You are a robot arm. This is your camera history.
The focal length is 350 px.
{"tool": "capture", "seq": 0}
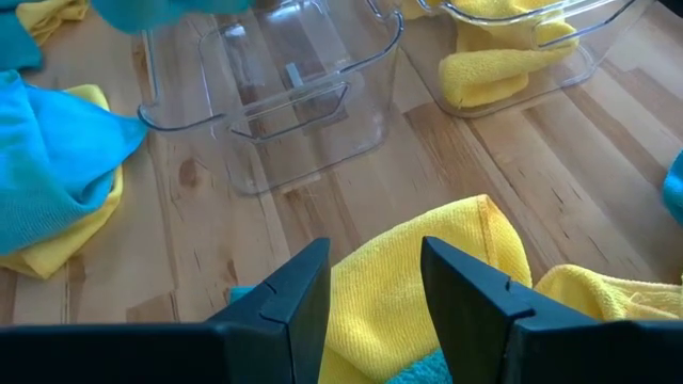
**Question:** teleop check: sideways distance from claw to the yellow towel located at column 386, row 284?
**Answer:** Right: 0.013m

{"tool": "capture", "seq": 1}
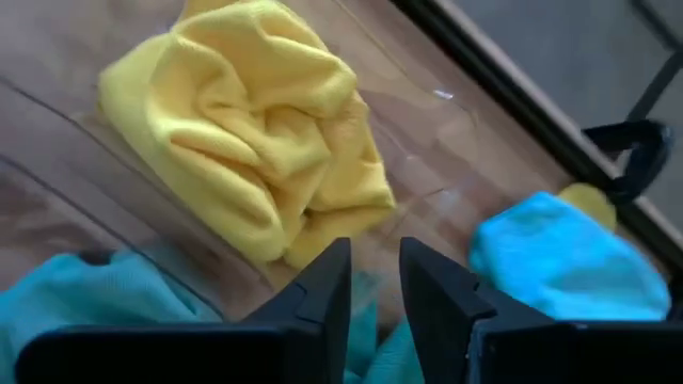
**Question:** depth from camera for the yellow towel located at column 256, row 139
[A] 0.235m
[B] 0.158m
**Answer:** A

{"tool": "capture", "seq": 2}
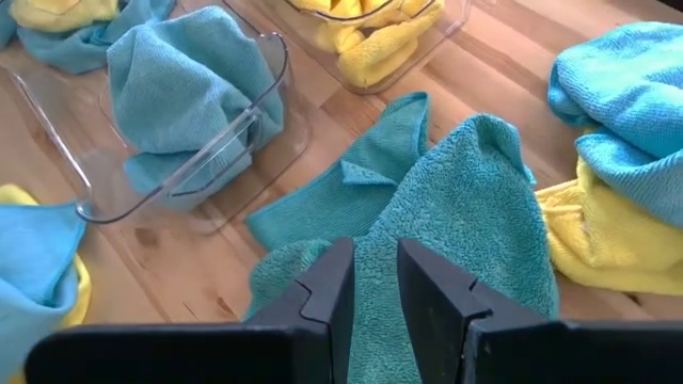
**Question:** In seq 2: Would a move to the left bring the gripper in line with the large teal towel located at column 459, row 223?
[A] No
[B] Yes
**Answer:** A

